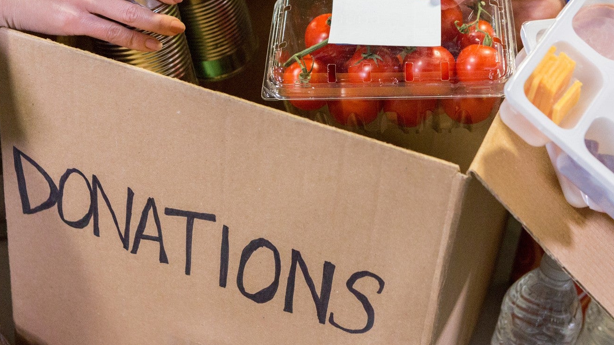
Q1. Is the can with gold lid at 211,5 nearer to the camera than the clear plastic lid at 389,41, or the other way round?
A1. The clear plastic lid, I think.

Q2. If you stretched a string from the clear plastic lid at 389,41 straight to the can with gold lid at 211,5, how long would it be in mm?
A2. Looks like 178 millimeters.

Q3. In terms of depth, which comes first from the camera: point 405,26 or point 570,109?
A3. Point 570,109 is nearer.

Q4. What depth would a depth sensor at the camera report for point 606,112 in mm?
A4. 508 millimeters or so.

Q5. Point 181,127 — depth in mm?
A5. Depth: 571 millimeters.

